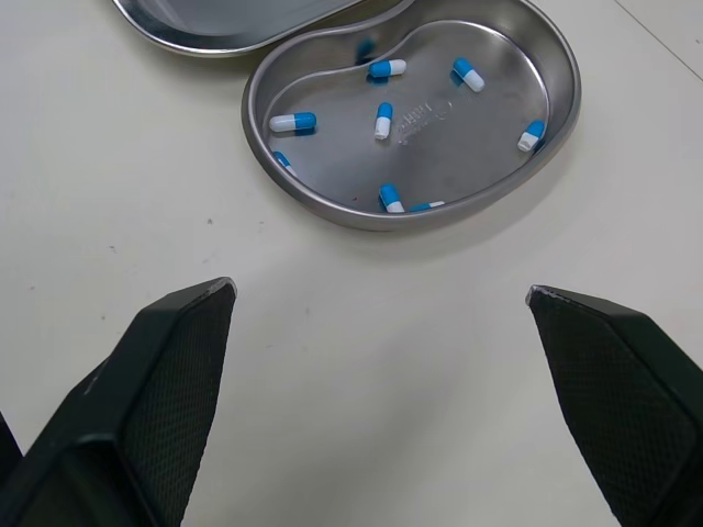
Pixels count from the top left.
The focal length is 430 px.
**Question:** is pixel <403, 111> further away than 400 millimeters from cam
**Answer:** No.

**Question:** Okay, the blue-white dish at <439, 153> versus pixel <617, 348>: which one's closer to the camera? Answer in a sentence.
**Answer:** Measured from the camera, the closer of the blue-white dish at <439, 153> and pixel <617, 348> is pixel <617, 348>.

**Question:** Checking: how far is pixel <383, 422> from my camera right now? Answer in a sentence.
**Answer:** The estimated depth of pixel <383, 422> from the camera is 164 millimeters.

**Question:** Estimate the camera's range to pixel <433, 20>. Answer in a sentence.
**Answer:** Measured from the camera, pixel <433, 20> is 244 millimeters away.

